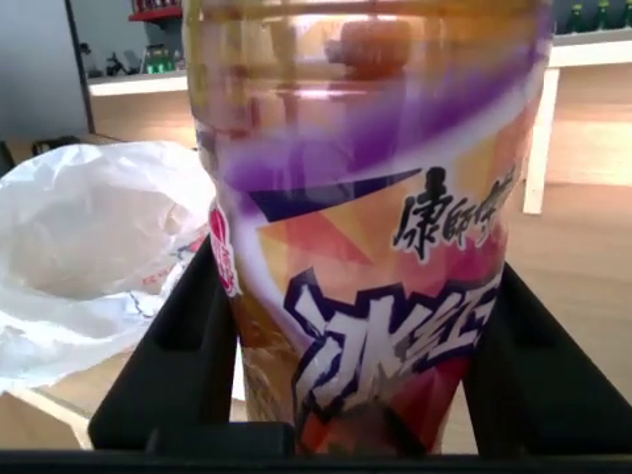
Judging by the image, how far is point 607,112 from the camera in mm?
496

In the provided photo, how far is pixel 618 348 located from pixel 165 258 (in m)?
0.444

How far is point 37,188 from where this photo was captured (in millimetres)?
461

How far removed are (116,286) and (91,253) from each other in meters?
0.093

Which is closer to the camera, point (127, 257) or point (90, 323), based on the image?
point (90, 323)

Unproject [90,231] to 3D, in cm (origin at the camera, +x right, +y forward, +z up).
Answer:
(-28.0, 52.9, 0.7)

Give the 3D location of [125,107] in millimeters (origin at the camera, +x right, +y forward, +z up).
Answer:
(-387, 868, 264)

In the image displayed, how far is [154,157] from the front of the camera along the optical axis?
1.744 ft

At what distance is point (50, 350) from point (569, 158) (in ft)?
1.936

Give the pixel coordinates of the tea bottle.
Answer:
(371, 225)

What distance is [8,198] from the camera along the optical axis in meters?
0.438

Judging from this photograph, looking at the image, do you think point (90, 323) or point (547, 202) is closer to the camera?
point (90, 323)

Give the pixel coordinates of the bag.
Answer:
(57, 257)

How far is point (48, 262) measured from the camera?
48.7 cm

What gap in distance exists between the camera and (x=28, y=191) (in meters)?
0.453

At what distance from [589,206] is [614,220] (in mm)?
39

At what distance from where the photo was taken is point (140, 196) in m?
0.544

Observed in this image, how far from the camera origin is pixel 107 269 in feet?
1.645

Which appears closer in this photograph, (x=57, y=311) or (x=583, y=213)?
(x=57, y=311)
